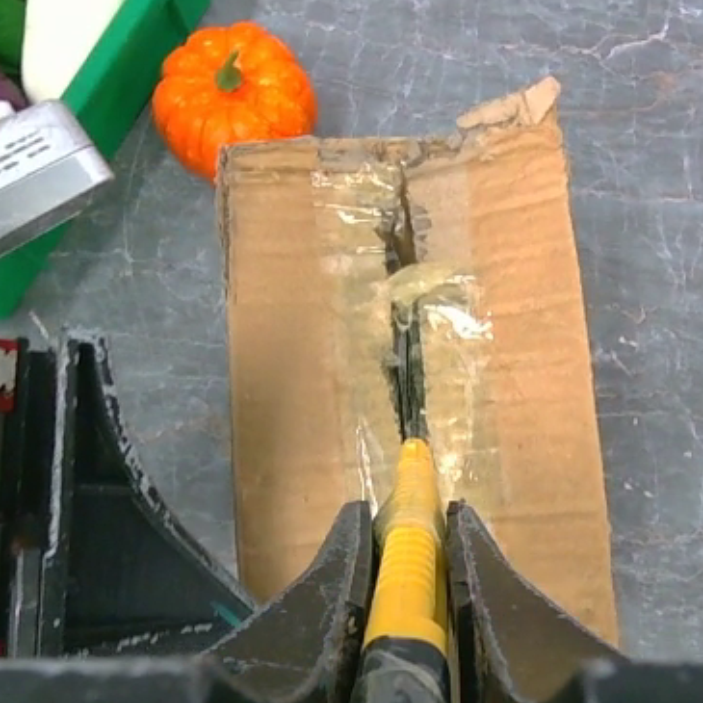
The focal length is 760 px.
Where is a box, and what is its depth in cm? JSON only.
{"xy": [316, 214], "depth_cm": 25.6}
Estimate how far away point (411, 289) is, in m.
0.251
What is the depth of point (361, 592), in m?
0.102
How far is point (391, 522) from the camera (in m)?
0.130
